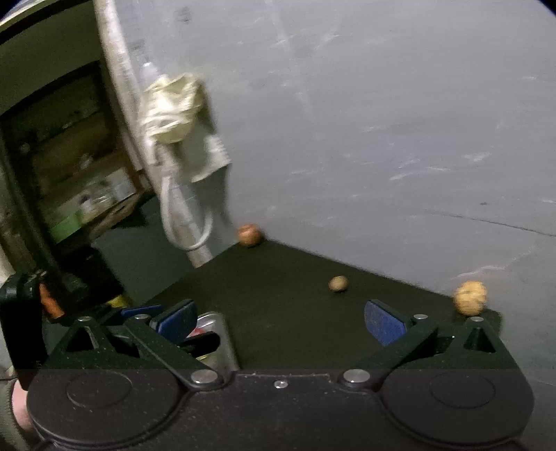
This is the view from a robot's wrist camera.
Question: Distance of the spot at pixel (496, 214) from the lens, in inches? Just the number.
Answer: 10

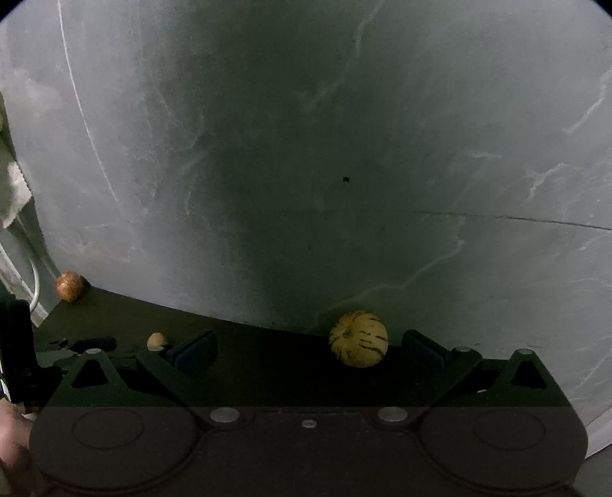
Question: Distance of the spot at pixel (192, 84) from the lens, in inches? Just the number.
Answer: 7

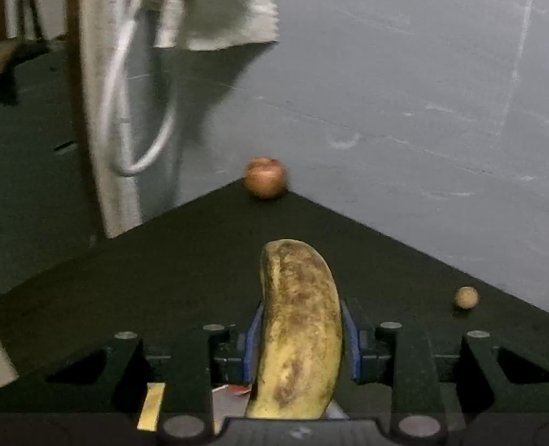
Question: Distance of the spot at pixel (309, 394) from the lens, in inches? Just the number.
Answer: 5

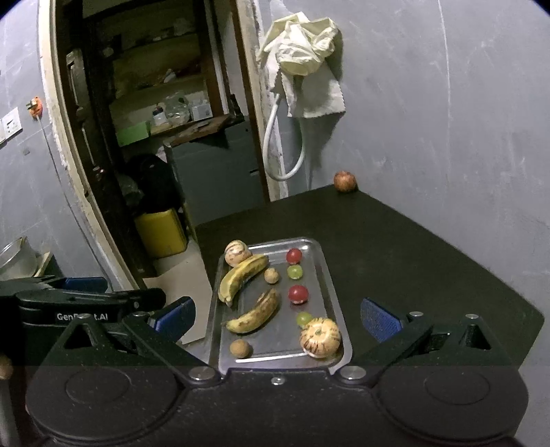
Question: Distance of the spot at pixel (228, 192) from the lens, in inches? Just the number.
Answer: 54

